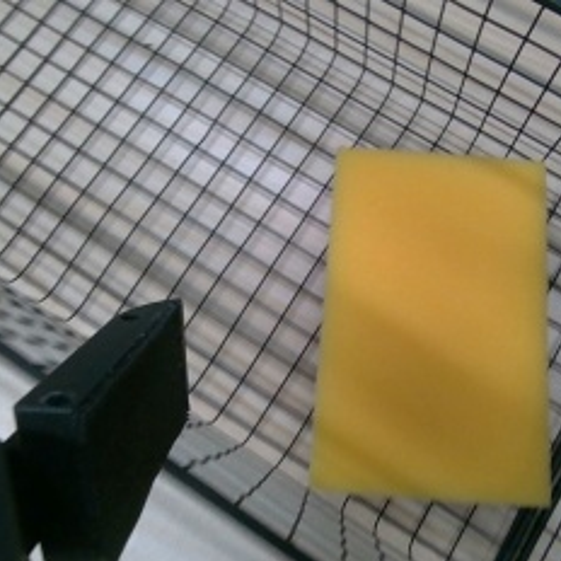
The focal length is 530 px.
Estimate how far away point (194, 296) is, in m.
0.193
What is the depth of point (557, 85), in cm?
20.9
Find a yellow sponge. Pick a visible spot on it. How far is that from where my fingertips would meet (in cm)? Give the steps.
Where the fingertips would meet: pixel (374, 320), depth ≈ 11.2 cm
Yellow sponge: pixel (438, 327), depth ≈ 15.3 cm
Ahead = object depth - fingertip depth = 15.3 - 11.2 = 4.1 cm
Right of the fingertips ≈ 2.2 cm
Down from the fingertips ≈ 0.5 cm
Total distance = sqrt(ahead^2 + right^2 + down^2) = sqrt(4.1^2 + 2.2^2 + 0.5^2) = 4.7 cm
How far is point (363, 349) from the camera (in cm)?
15.2
